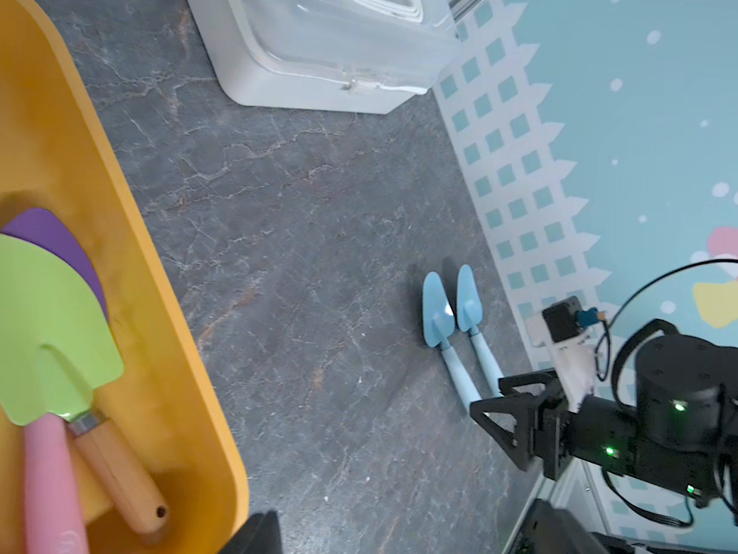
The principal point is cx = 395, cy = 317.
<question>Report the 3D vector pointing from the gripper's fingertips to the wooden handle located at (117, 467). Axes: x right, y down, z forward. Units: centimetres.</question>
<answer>[-17.5, 3.9, 15.0]</answer>
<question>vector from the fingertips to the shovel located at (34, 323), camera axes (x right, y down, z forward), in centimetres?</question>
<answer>[-22.0, -4.4, 14.3]</answer>
